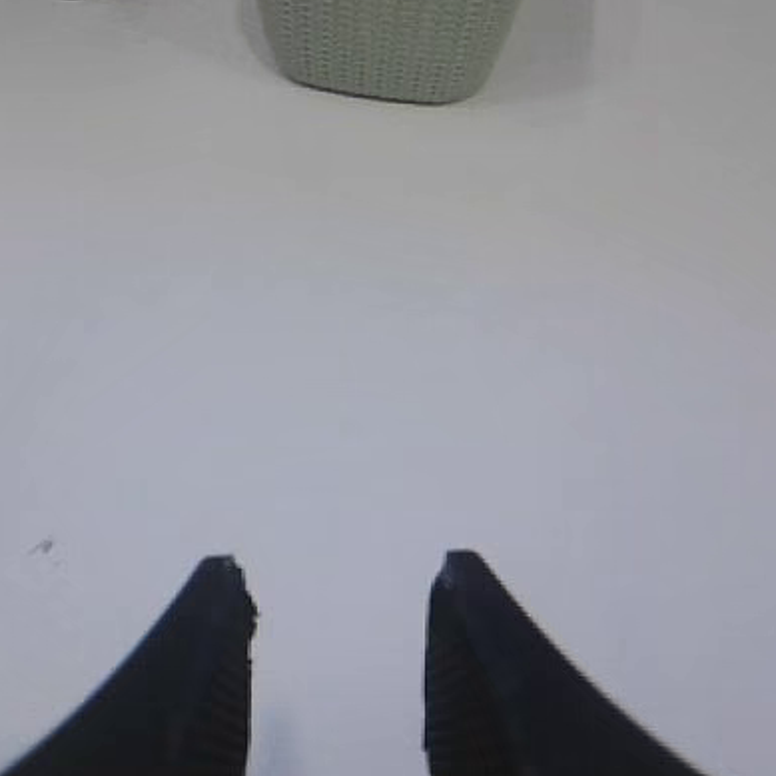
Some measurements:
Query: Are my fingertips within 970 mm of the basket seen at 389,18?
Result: Yep
